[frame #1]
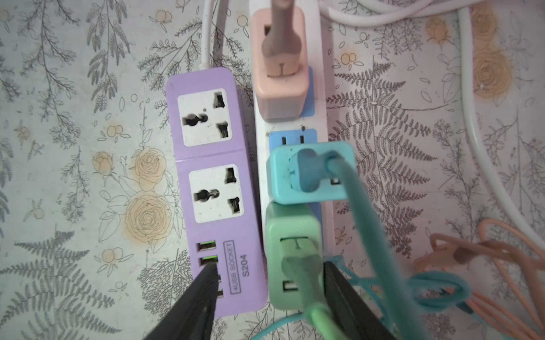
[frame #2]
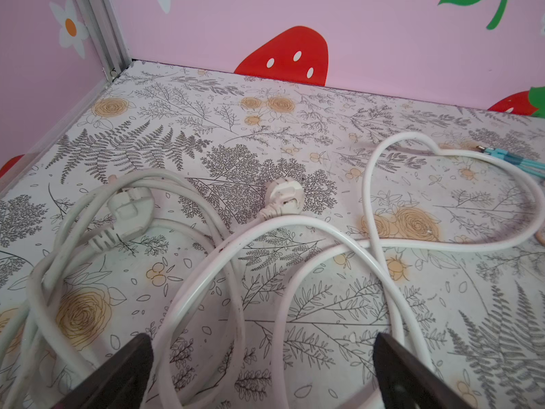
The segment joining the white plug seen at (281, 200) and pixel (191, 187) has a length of 7.6 centimeters.
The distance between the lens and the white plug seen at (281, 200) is 17.9 centimeters.
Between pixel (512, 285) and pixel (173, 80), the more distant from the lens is pixel (173, 80).
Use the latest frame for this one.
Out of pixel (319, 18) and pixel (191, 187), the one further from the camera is pixel (319, 18).
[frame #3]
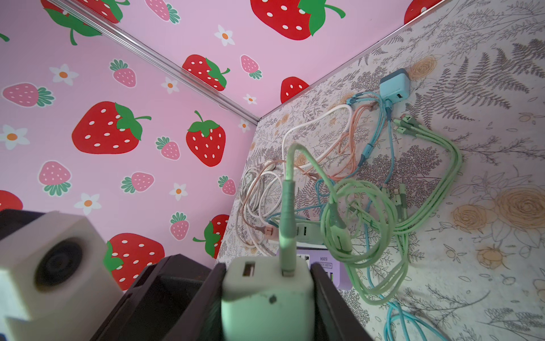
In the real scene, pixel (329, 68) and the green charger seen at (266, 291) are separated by 61.6 centimeters, point to point.
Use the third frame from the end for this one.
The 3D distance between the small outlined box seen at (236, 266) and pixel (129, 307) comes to 10.9 centimeters.
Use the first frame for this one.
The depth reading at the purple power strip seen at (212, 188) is 13.2 centimeters.
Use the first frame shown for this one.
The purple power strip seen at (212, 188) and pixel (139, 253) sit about 9.3 centimeters from each other.
